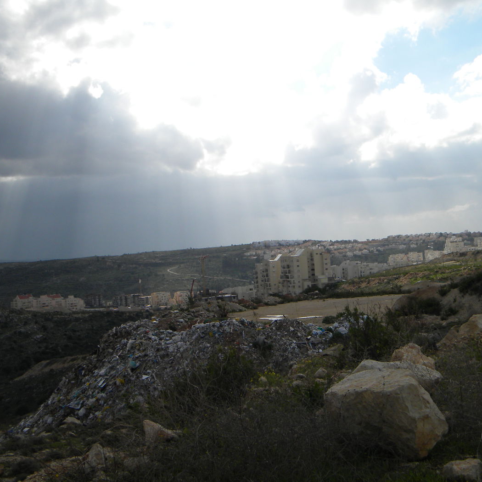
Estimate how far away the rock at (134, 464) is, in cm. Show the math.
Endpoints: (124, 467), (147, 456)
Physical size ~ 21.6 cm
Size in the image = sqrt((147 - 124)**2 + (467 - 456)**2) = 25 px
Focal length ~ 760 px
Depth = focal length * physical size / size in the image = 760 * 21.6 / 25 = 656.6 cm
